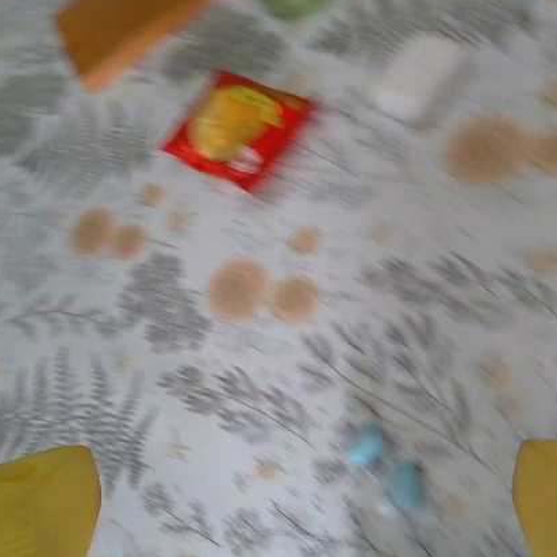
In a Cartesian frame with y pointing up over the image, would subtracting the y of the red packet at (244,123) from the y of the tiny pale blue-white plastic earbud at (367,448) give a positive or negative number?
negative
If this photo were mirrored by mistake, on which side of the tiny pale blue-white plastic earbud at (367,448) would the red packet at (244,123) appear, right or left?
right
